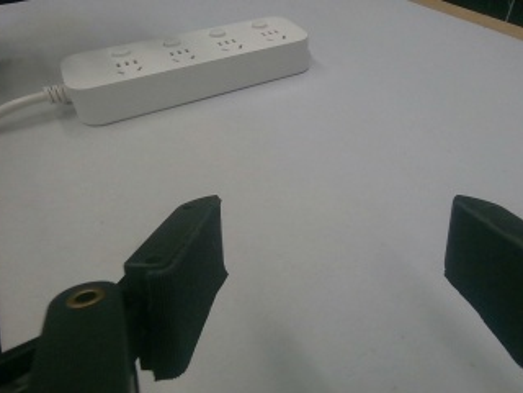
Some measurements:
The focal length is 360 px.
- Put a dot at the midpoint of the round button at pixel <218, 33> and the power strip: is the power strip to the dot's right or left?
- Left
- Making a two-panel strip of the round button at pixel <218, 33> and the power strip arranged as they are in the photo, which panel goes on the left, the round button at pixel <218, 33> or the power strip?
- The power strip
